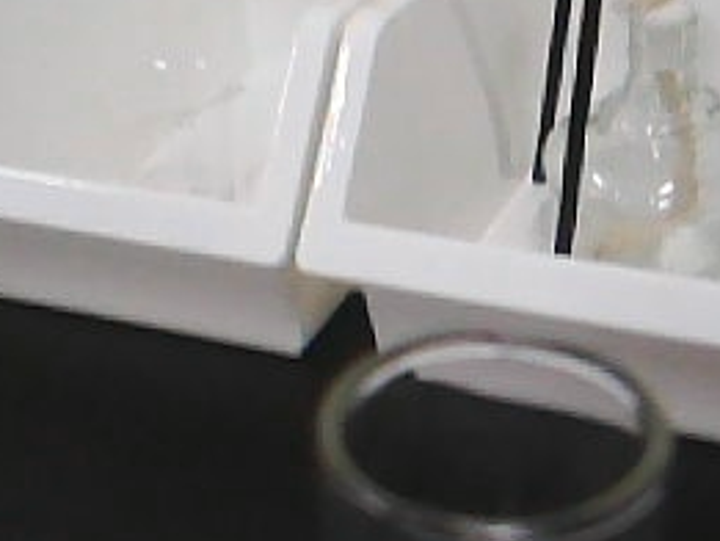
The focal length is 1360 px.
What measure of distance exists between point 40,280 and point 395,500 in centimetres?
41.4

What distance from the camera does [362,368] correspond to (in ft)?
0.331

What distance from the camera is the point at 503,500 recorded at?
0.089 meters

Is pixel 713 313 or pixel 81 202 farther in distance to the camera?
pixel 81 202

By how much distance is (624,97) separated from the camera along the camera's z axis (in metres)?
0.436

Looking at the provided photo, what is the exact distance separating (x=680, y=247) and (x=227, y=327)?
15.4 centimetres

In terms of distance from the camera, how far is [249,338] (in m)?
0.461

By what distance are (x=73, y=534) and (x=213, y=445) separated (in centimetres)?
5.1

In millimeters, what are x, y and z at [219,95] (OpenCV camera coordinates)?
(-62, -78, 618)

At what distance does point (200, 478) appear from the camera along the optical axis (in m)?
0.409

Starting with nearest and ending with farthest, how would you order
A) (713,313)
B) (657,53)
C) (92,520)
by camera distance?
1. (713,313)
2. (92,520)
3. (657,53)

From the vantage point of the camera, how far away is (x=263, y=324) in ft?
1.488

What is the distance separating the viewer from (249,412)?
1.425 ft

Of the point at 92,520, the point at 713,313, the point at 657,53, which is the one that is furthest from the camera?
the point at 657,53

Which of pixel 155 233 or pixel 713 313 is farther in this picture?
pixel 155 233

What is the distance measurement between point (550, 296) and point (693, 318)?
0.131ft

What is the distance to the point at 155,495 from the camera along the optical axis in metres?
0.405

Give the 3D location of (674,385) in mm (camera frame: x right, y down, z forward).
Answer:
(91, 33, 391)

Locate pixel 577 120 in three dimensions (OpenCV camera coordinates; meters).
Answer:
(0.066, -0.045, 0.410)

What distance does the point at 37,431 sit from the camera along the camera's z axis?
43.7cm

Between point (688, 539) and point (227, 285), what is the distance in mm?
169

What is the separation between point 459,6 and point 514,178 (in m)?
0.090
